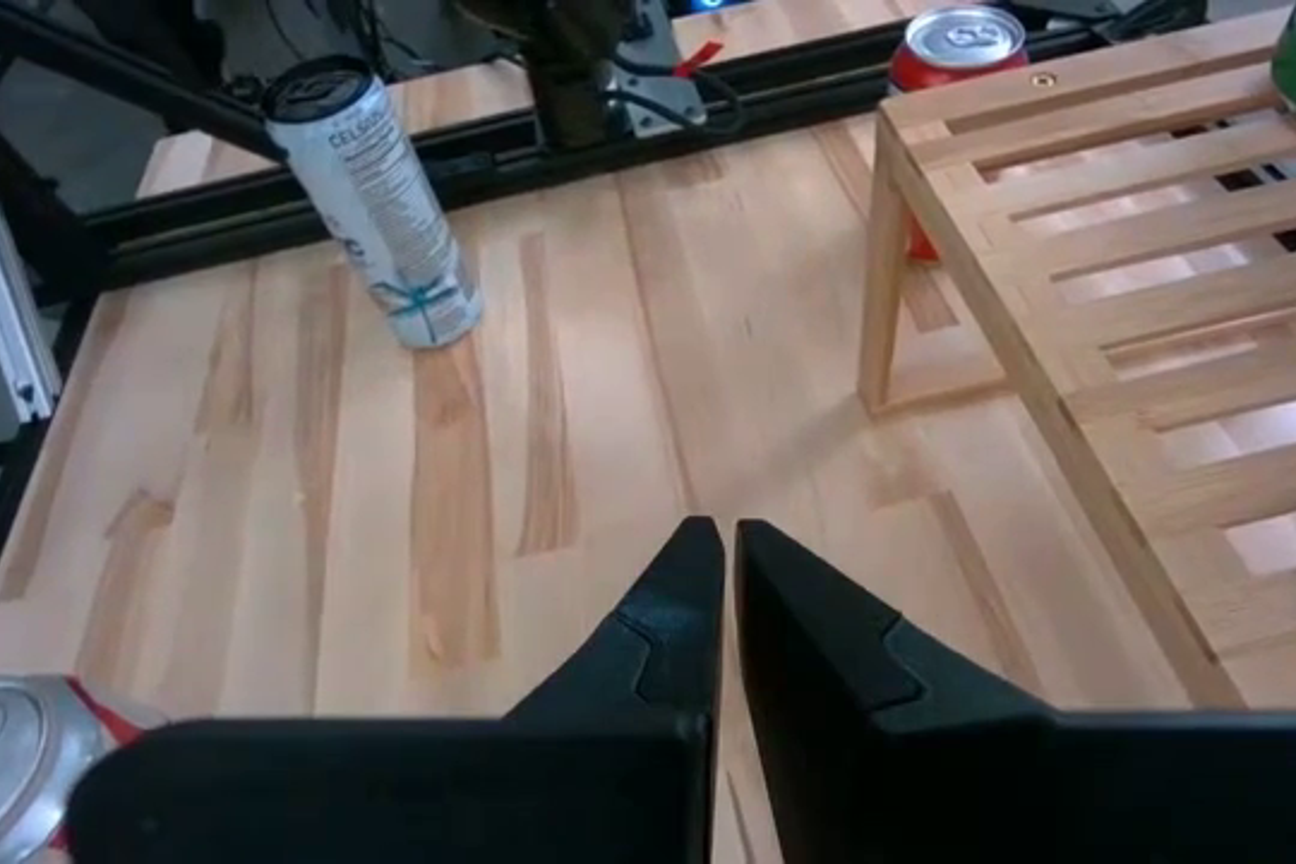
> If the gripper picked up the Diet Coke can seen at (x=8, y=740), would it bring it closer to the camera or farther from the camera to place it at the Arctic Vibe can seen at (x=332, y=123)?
Farther.
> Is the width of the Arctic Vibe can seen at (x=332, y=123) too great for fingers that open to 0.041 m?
Yep.
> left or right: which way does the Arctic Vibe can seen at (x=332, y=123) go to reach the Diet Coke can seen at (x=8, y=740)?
Left.
